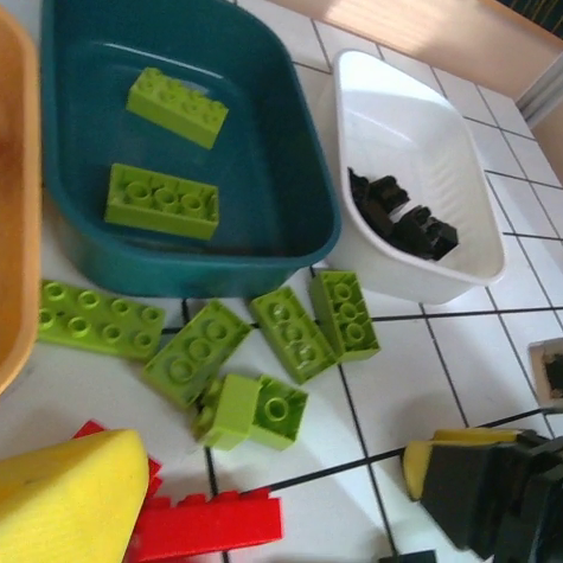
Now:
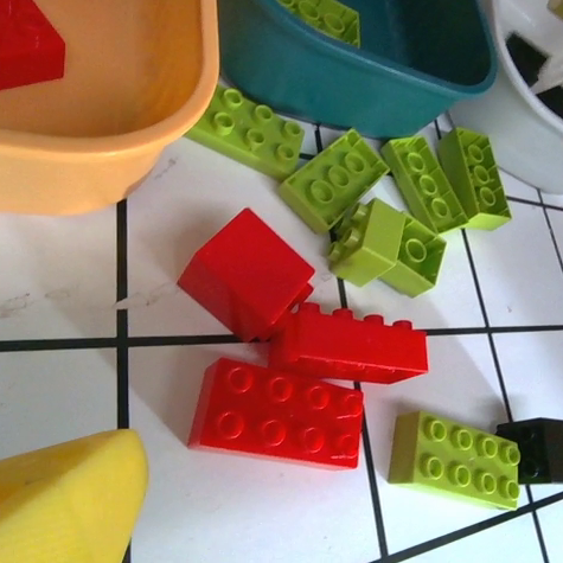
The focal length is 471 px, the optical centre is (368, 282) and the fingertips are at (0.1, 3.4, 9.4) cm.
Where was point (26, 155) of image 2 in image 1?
out of view
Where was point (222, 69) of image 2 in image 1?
[79, 271]
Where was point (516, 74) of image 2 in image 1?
[364, 225]
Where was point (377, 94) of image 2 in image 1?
[226, 274]
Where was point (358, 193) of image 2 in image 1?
[221, 360]
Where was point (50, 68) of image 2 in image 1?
out of view
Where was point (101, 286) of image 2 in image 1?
out of view
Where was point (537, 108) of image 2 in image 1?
[386, 252]
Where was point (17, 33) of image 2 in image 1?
out of view
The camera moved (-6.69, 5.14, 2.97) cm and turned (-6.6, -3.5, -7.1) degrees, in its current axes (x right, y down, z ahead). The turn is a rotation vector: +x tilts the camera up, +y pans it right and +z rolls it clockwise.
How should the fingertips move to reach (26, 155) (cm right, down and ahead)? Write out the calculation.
Match in image 1: out of view, so can't triangulate
Depth ≈ 11.9 cm
Right of the camera ≈ -8.8 cm
Down from the camera ≈ -3.2 cm
From the fingertips = (right, down, depth) - fingertips = (-8.8, -3.2, 11.9) - (0.1, 3.4, 9.4) = (-8.9, -6.6, 2.5) cm
Between the fingers? no
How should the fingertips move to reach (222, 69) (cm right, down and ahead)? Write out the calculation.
Match in image 1: (79, 271)
Lens distortion: small
Without the rotation = (79, 271) rotated by (6.6, 3.5, 7.1) degrees = (120, 184)
Shift in y = 184 - 69 = 115 px
Pixels from centre = 184 - 282 = -98 px
Depth = (focal length × move down - pixels from centre × move ahead) / shift = (471 × 5.14 - (-98) × 2.97) / 115 = (2420.94 - (-291.06)) / 115 = 2712 / 115 = 23.6 cm
Right of the camera ≈ -7.4 cm
Down from the camera ≈ -10.8 cm
From the fingertips = (right, down, depth) - fingertips = (-7.4, -10.8, 23.6) - (0.1, 3.4, 9.4) = (-7.5, -14.2, 14.2) cm
Between the fingers? no
